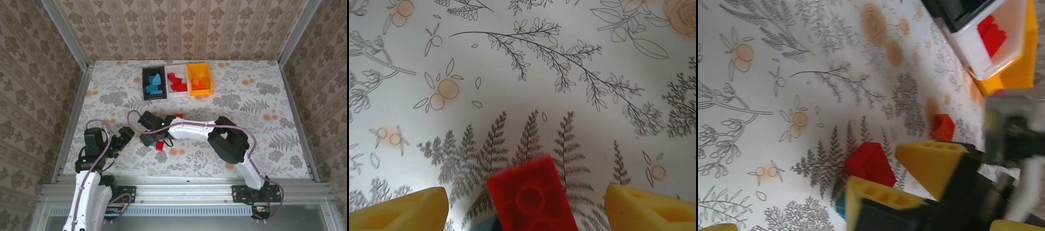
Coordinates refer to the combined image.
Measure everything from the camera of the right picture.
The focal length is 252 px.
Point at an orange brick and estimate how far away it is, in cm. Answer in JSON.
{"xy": [943, 127], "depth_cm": 33.2}
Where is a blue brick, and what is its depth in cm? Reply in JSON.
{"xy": [840, 207], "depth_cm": 21.4}
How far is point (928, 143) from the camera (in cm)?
23.6
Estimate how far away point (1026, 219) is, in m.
0.15
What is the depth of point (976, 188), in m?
0.16
